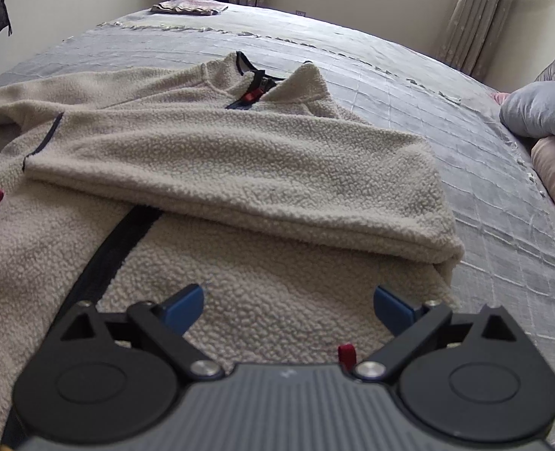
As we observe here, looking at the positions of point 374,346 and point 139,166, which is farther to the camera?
point 139,166

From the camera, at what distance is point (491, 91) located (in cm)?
97.3

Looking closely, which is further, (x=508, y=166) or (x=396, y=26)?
(x=396, y=26)

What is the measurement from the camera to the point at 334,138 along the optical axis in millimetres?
304

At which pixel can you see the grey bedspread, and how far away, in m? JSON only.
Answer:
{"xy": [416, 89], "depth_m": 0.605}

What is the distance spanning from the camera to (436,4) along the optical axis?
1.393m

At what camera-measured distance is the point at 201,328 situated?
168 millimetres

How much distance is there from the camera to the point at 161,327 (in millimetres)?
75

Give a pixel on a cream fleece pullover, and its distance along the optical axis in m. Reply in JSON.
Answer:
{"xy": [223, 154], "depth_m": 0.255}

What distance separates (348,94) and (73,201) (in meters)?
0.476

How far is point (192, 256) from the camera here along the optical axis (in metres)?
0.199

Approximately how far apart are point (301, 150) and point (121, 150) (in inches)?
7.17

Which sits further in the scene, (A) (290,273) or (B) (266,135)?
(B) (266,135)

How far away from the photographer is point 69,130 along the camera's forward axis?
10.45 inches

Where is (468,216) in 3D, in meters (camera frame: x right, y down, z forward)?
(0.253, -0.011, 0.309)

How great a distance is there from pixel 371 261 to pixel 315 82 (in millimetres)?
298

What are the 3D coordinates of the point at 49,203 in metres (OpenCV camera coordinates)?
(-0.220, -0.020, 0.204)

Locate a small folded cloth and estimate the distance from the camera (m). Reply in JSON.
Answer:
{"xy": [187, 6], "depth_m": 0.891}

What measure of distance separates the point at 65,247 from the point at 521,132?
1042 mm

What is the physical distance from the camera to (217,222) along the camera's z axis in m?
0.223
